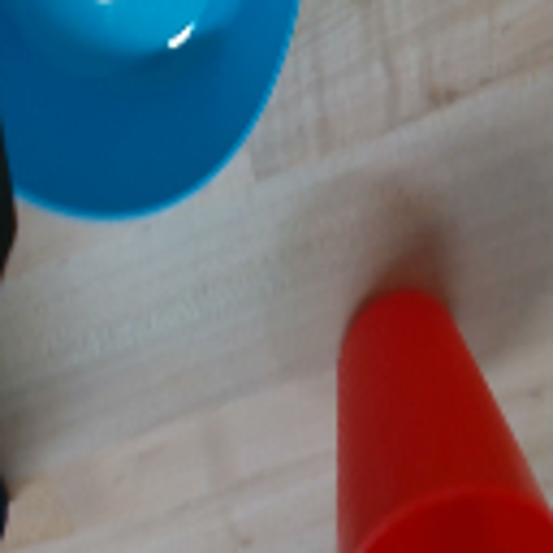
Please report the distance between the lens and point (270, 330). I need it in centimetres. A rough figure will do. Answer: 21
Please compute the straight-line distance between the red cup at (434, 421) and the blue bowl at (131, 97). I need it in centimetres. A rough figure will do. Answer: 11
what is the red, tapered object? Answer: a red cup
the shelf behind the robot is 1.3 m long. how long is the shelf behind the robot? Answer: 1.3 m
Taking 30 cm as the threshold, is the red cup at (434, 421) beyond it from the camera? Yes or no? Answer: No
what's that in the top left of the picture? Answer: a blue bowl
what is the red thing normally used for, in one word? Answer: drinking
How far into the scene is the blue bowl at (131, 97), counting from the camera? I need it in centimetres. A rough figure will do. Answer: 16
